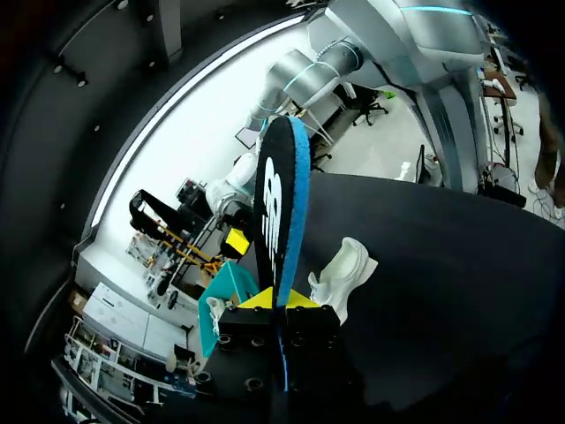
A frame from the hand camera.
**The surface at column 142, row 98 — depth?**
roughly 187.1 cm

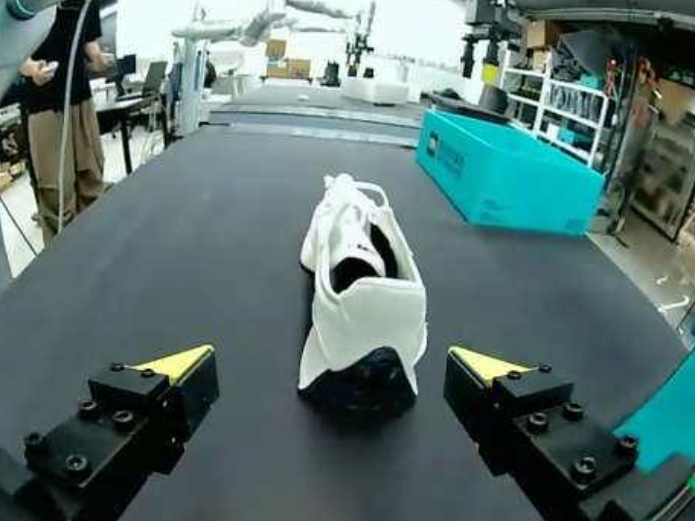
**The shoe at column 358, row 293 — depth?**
roughly 17.7 cm

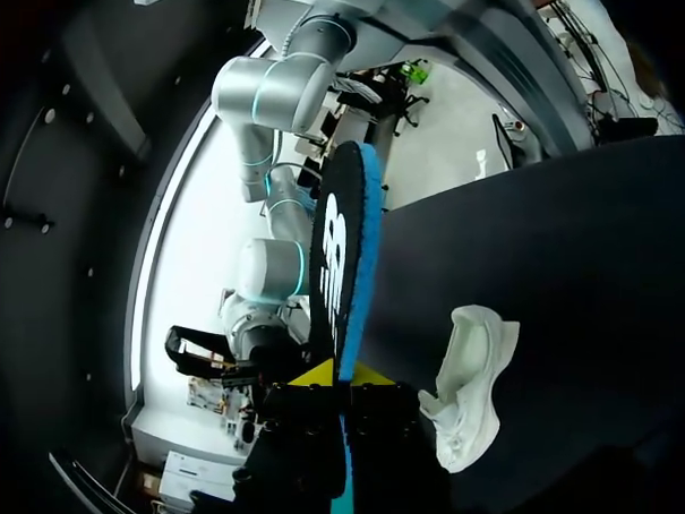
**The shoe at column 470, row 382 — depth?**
roughly 25.4 cm

